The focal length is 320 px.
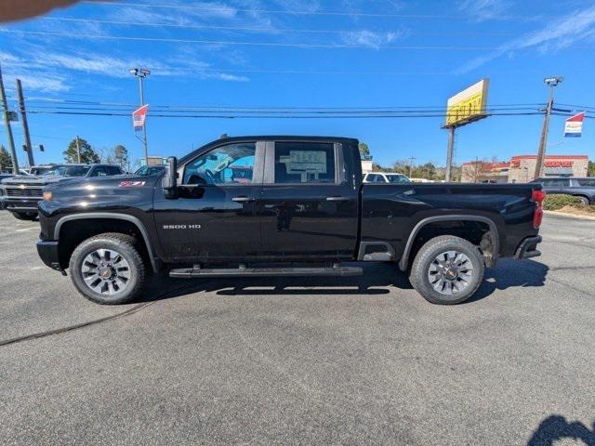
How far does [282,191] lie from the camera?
12.3 ft

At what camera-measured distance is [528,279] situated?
4973 mm

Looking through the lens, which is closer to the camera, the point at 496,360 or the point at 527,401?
the point at 527,401

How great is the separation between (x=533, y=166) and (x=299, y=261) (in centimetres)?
7264

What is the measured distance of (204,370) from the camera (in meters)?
2.61

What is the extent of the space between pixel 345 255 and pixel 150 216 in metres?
2.36

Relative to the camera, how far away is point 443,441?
6.32ft

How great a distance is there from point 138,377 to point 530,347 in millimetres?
3437

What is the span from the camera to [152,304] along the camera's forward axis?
12.8 ft

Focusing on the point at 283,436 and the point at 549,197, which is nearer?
the point at 283,436

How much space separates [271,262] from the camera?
13.0 ft

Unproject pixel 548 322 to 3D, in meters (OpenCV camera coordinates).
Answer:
(2.73, 1.09, 3.49)

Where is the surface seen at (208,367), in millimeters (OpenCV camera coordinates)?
(-732, 1192, 2648)

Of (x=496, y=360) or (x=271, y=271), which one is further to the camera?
(x=271, y=271)

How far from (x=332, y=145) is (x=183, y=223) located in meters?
2.00

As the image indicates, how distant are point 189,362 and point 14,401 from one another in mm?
1158

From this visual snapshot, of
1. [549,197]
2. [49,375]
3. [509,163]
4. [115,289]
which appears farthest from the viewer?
[509,163]

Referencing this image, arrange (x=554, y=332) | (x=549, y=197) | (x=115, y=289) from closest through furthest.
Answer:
(x=554, y=332) < (x=115, y=289) < (x=549, y=197)

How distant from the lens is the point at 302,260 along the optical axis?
13.1 ft

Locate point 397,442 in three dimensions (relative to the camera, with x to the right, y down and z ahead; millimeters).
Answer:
(598, 1316, 1924)

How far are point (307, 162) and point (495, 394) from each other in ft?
9.40

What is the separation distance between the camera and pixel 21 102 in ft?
79.5

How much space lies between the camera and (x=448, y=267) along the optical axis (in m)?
3.94
